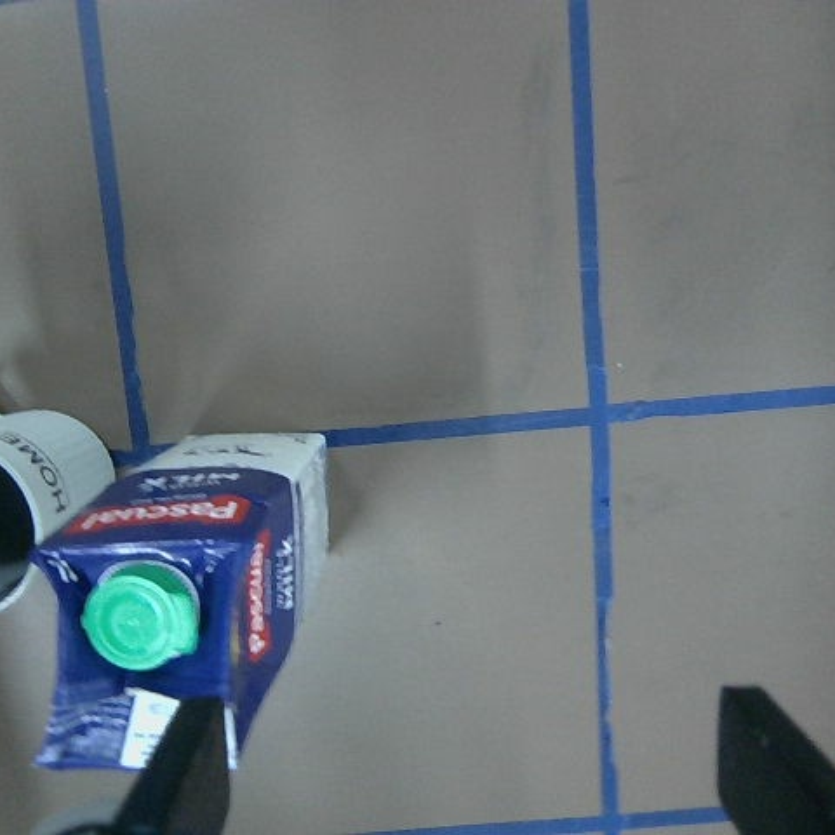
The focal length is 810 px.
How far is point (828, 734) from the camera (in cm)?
46.1
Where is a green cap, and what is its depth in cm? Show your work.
Position in the image: (143, 609)
Edge pixels: (90, 639), (194, 593)
Span in the image = √((194 − 90)² + (639 − 593)²) = 114 px
Actual span ≈ 3.5 cm
Depth = focal length × actual span ÷ span in the image = 810 × 3.5 ÷ 114 = 24.9 cm
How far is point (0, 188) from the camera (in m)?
0.415
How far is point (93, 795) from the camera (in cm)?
46.9
